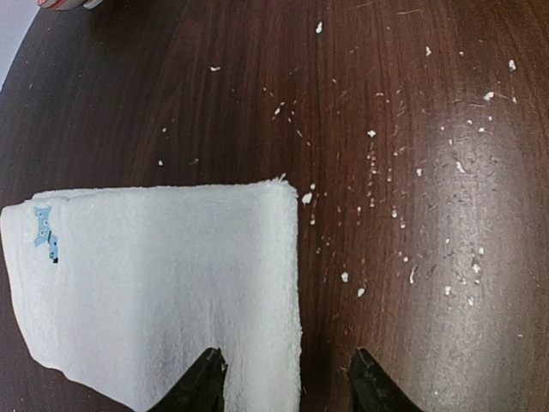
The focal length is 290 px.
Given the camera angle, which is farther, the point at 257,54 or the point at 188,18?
the point at 188,18

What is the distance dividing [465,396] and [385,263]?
0.264ft

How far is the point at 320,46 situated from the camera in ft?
0.473

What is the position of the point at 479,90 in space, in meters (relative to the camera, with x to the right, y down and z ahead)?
(0.104, -0.065, 0.118)

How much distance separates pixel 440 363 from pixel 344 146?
11.3cm

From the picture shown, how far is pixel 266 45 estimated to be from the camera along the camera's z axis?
0.153m

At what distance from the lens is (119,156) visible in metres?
0.171

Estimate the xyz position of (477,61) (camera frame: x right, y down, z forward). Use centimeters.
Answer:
(10.9, -8.5, 12.0)

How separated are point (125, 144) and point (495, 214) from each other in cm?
21.9

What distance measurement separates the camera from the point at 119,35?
199mm

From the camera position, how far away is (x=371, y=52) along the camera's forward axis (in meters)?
0.136

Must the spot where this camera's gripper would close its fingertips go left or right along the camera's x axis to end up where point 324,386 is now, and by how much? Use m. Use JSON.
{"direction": "right", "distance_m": 0.019}

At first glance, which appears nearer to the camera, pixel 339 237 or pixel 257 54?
pixel 339 237

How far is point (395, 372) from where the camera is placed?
0.368ft

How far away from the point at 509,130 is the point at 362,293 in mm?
113

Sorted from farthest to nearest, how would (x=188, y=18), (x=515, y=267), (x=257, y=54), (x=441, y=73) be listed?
1. (x=188, y=18)
2. (x=257, y=54)
3. (x=441, y=73)
4. (x=515, y=267)

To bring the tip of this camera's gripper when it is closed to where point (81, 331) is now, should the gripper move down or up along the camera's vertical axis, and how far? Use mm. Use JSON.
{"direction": "down", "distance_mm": 25}

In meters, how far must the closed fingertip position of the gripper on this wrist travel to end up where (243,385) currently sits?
0.038

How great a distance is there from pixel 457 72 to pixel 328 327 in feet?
0.481

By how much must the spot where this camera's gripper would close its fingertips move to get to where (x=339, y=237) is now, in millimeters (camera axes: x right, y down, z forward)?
(25, -43, 35)

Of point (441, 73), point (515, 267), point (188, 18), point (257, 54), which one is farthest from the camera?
point (188, 18)

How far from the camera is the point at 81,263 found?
0.503ft

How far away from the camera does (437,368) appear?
0.107m

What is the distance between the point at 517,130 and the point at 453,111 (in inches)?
1.50

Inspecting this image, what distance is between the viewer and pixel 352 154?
0.432 feet

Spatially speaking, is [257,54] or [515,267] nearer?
[515,267]

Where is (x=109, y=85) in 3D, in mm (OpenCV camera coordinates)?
(-139, -104, 188)
